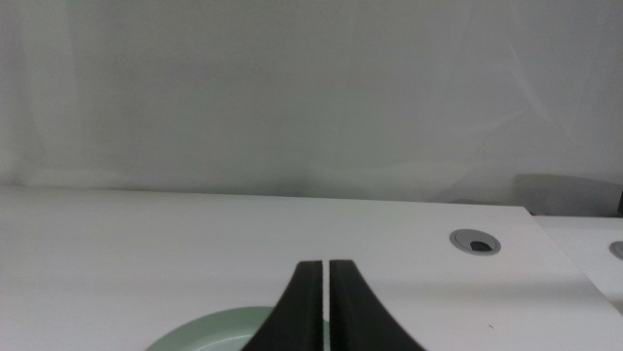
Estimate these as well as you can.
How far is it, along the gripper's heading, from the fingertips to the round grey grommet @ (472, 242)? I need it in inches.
14 in.
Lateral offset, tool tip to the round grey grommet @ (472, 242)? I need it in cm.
Right 18 cm.
